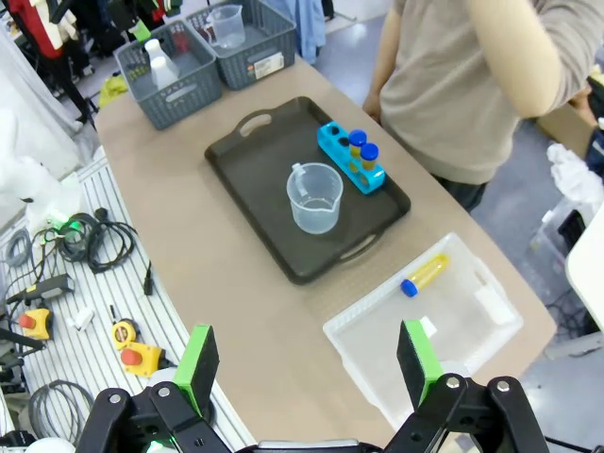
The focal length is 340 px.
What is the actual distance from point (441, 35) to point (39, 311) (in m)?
1.159

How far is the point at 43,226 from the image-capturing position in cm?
78.9

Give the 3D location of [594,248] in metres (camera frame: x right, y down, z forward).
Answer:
(0.697, 0.038, 0.605)

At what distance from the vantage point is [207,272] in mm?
653

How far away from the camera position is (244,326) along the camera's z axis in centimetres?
60.5

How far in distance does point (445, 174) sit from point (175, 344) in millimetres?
762

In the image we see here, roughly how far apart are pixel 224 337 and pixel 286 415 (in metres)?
0.182

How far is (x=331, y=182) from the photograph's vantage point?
1.997ft

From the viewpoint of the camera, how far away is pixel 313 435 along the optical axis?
20.36 inches

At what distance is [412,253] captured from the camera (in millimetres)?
640

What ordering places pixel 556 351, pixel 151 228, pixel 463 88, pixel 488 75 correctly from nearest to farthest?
1. pixel 488 75
2. pixel 463 88
3. pixel 151 228
4. pixel 556 351

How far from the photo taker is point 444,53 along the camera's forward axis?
21.63 inches

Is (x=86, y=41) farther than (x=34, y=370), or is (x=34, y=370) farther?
(x=86, y=41)

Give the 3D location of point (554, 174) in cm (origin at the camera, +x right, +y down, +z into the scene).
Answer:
(150.0, -35.1, 163.2)

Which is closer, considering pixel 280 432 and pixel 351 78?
pixel 280 432

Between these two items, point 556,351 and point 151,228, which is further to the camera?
point 556,351

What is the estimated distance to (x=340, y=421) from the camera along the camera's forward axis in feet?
1.721

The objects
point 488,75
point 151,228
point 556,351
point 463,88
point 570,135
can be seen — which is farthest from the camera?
point 570,135

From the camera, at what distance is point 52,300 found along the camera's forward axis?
78.7 centimetres

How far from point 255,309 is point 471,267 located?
40.1 centimetres

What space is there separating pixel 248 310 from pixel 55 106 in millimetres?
2184

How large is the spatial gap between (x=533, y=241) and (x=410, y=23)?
1448 mm

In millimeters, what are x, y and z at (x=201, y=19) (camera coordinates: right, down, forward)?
(-307, -649, 869)
